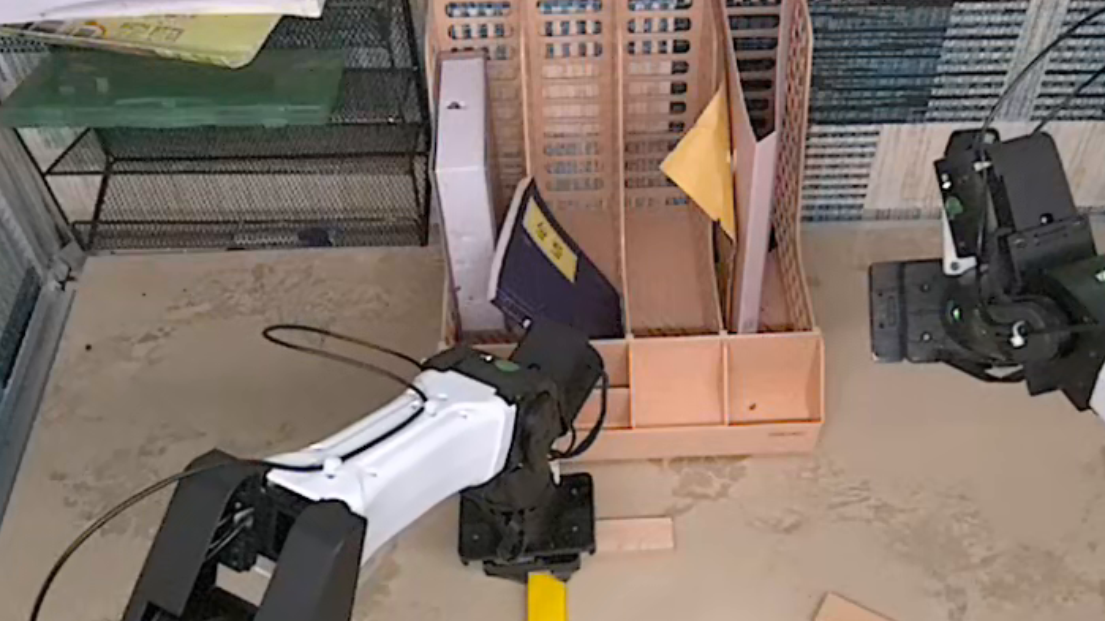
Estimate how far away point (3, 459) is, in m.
1.147
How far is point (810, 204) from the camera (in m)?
1.267
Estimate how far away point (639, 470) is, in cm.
105.1
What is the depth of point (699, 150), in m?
0.923
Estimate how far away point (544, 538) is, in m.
0.876
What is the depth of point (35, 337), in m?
1.219
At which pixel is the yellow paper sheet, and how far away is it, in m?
(701, 161), 0.923 m
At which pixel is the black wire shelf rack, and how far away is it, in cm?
(367, 173), 102.9 cm
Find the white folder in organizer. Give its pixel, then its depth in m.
(465, 160), 0.993 m
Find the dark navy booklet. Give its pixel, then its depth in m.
(536, 255), 1.050 m
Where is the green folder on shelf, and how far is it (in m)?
(124, 89), 0.991 m
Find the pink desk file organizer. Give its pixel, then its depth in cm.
(674, 154), 92.2 cm
